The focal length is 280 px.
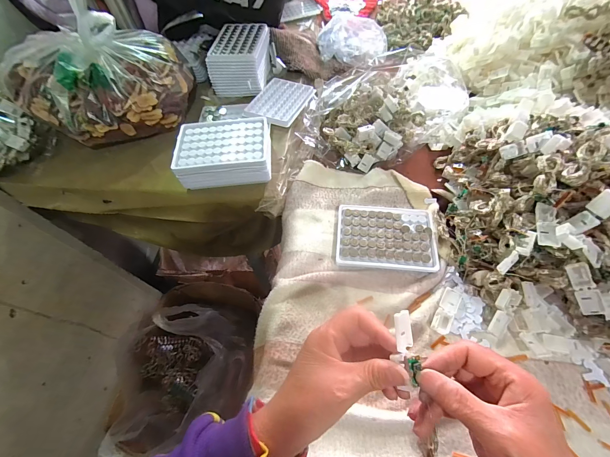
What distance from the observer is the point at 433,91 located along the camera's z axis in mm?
542

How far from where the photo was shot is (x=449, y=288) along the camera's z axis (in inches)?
13.65

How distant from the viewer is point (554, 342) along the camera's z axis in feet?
1.01

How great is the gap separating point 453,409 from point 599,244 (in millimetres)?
272

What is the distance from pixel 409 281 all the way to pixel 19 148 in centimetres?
63.4

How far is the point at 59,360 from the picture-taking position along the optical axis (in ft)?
1.90

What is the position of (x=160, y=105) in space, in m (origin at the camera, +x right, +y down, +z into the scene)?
(-0.232, -0.198, 0.449)

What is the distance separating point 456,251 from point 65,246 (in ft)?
2.38

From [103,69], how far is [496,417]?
61.4 centimetres

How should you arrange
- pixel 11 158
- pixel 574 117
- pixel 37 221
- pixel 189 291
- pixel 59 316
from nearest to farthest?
pixel 574 117, pixel 11 158, pixel 37 221, pixel 59 316, pixel 189 291

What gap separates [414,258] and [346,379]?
203 millimetres

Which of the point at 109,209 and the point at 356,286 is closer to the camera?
the point at 356,286

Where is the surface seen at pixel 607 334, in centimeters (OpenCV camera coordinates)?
(32.5, 11.4, 30.1)

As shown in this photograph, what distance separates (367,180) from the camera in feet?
1.47

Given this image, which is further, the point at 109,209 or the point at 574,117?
the point at 109,209

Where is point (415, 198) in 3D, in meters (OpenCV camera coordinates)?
(0.168, -0.046, 0.426)

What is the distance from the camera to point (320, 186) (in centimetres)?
45.5

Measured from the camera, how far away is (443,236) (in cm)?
37.3

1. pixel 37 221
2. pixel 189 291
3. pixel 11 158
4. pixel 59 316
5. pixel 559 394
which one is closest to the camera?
pixel 559 394

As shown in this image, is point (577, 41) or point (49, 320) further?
point (49, 320)

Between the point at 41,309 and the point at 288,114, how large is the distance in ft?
1.97

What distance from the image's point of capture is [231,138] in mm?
415

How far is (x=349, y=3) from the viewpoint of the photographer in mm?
834
